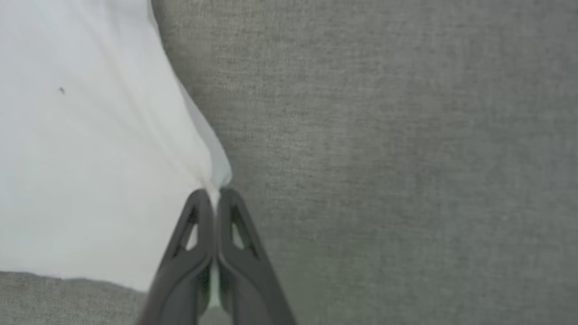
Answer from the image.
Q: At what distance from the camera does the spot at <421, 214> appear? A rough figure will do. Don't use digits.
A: One hundred forty-three millimetres
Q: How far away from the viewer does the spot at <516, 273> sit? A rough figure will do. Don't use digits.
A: One hundred forty-five millimetres
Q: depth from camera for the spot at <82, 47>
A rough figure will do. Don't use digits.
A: One hundred twenty-four millimetres
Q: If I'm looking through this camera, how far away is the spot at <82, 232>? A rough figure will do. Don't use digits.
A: One hundred thirty-one millimetres
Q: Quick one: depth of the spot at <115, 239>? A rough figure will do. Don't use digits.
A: One hundred thirty-two millimetres
